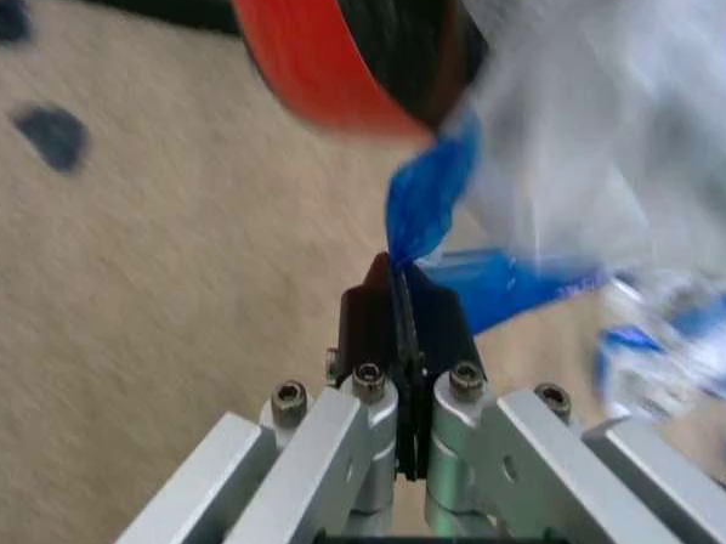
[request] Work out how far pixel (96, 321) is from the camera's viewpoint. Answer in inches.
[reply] roughly 14.0 in
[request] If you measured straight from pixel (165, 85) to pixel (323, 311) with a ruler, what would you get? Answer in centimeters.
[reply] roughly 27.4 cm
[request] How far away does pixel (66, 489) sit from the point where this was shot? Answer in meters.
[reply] roughly 0.308 m
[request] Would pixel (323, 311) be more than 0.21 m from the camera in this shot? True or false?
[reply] true
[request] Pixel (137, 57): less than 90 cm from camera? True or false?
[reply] true
